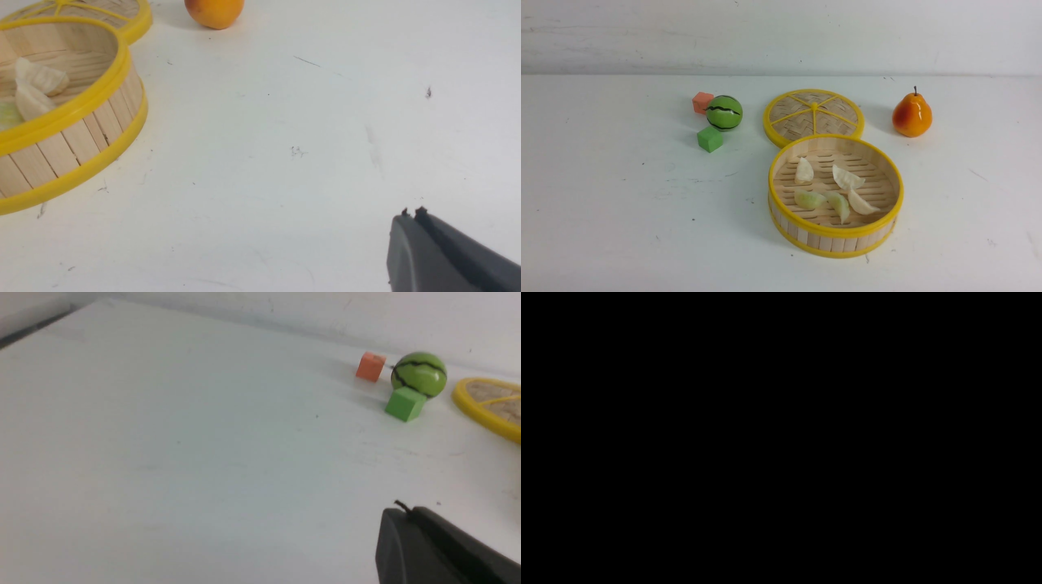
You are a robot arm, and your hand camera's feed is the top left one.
* **the spot at (x=313, y=149) ↔ the steamer at (x=73, y=134) distance:** 0.190 m
* **the spot at (x=340, y=103) ↔ the spot at (x=433, y=51) distance:** 0.144 m
* **the spot at (x=159, y=130) ↔ the spot at (x=482, y=201) distance:** 0.276 m
* **the spot at (x=336, y=163) ↔ the spot at (x=155, y=87) distance:** 0.221 m
* **farther-by the spot at (x=340, y=103) vs the steamer at (x=73, y=134):** 0.078 m
* **lens-to-spot at (x=313, y=149) distance:** 0.317 m
